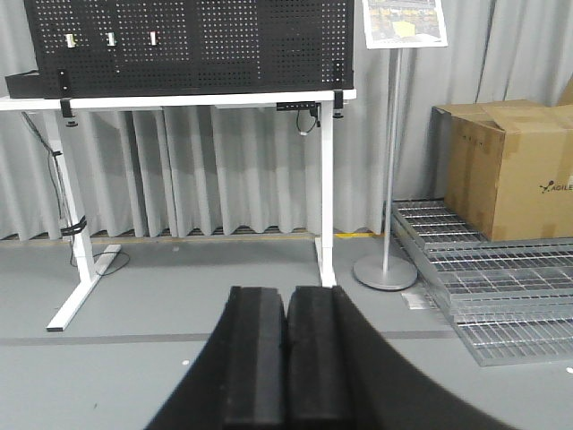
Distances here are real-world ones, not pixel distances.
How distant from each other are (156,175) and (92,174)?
0.333m

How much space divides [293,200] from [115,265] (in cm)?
92.6

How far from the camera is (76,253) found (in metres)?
1.893

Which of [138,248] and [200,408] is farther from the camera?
[138,248]

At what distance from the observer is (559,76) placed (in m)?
2.197

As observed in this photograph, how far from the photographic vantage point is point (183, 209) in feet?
7.587

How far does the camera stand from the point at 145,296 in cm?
189.8

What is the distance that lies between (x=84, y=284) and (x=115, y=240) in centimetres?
46.7

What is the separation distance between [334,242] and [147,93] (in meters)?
1.275

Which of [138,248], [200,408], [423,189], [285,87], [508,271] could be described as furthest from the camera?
[423,189]

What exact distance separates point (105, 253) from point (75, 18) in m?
1.232

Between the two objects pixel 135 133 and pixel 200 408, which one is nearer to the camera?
pixel 200 408

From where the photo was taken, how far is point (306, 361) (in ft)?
0.292

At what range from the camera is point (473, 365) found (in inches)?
57.33

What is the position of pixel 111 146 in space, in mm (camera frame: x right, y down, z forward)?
(-868, -280, 2236)

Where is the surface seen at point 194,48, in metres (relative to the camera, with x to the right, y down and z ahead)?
(-0.284, -0.479, 1.396)

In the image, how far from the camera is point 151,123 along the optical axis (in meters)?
2.170

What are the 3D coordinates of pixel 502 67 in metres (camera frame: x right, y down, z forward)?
(1.077, -0.673, 2.241)

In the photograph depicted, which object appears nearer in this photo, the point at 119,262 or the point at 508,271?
the point at 508,271

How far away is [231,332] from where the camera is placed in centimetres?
9.7

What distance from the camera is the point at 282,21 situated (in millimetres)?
1375

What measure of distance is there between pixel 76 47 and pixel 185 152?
883mm

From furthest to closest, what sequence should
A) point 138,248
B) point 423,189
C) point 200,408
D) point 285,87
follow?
point 423,189 > point 138,248 > point 285,87 > point 200,408
